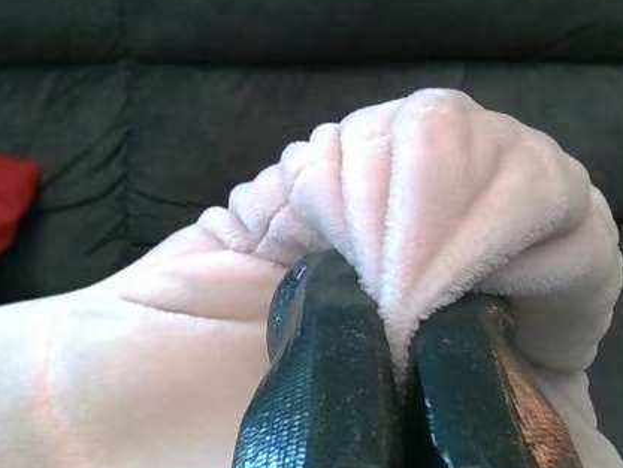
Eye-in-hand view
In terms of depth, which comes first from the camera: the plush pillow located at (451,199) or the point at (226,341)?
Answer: The plush pillow located at (451,199)
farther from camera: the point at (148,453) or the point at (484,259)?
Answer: The point at (148,453)
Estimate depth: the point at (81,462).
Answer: Around 0.097 m
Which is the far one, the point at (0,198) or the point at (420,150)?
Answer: The point at (0,198)
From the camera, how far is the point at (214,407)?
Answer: Around 0.107 m
